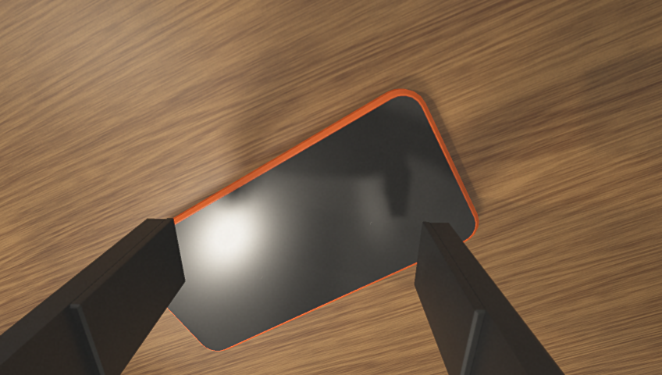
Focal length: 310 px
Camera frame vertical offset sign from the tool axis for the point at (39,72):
up
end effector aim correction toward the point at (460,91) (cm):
right by 5.8 / up by 4.8
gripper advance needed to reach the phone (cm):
2.6
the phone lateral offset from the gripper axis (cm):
right by 0.5
